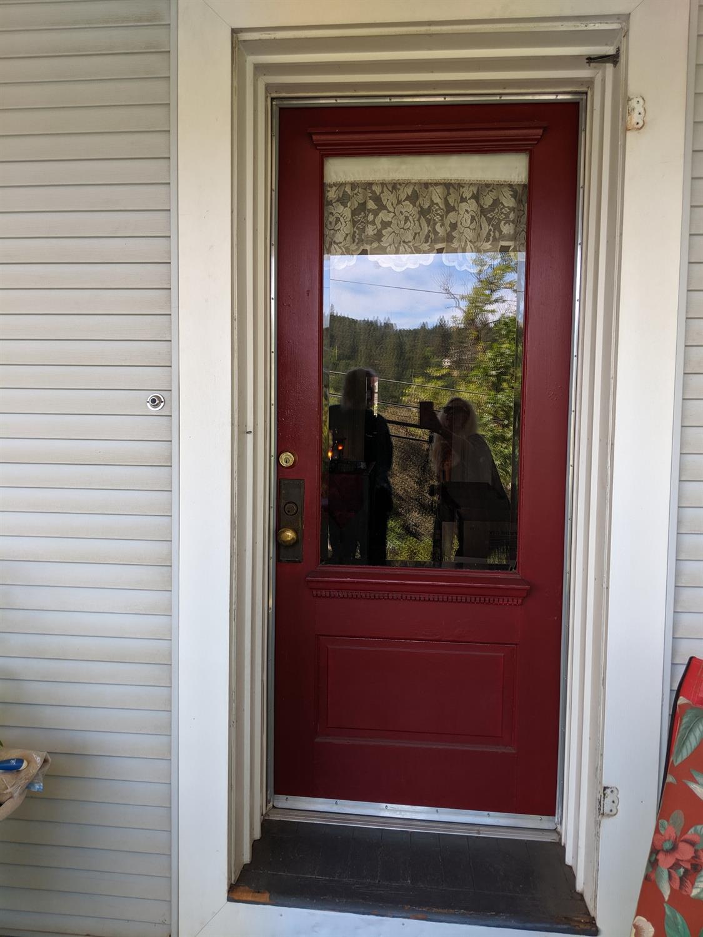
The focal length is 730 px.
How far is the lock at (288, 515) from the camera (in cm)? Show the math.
Edge pixels: (291, 478), (288, 562)
True span ≈ 24.6 cm
Apparent span = √((291 - 288)² + (562 - 478)²) = 84 px
Depth = focal length · true span / apparent span = 730 · 24.6 / 84 = 213.8 cm
